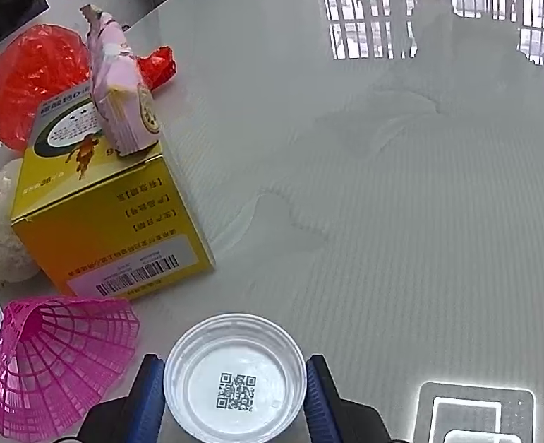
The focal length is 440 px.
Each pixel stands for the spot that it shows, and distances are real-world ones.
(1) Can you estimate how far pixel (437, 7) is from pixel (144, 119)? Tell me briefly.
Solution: The distance is about 38.3 centimetres.
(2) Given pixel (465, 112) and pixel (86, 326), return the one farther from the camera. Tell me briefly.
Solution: I think pixel (465, 112).
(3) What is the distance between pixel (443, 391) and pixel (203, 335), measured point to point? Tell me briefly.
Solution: About 8.3 centimetres apart.
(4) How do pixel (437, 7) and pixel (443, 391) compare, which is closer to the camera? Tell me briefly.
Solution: Pixel (443, 391) is nearer the lens.
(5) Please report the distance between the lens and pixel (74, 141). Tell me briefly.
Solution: Somewhere near 17.0 centimetres.
